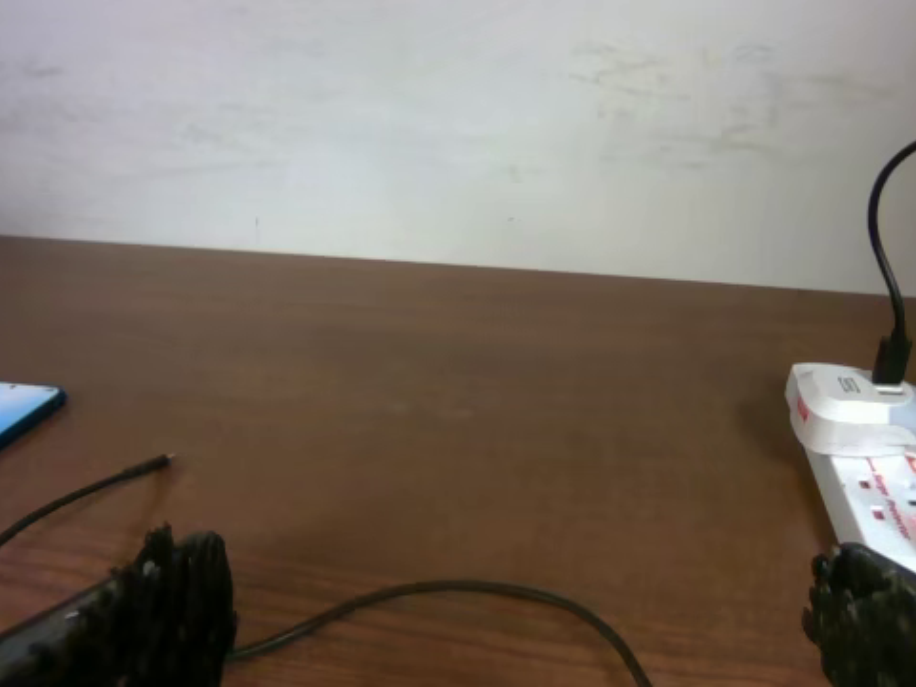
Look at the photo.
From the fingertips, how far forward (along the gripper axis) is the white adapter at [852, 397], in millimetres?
227 mm
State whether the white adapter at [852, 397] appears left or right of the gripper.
right
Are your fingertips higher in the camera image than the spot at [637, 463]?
no
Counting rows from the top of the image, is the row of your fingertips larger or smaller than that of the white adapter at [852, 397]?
larger
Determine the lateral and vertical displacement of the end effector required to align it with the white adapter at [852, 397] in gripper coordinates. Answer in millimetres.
right 175 mm, down 99 mm
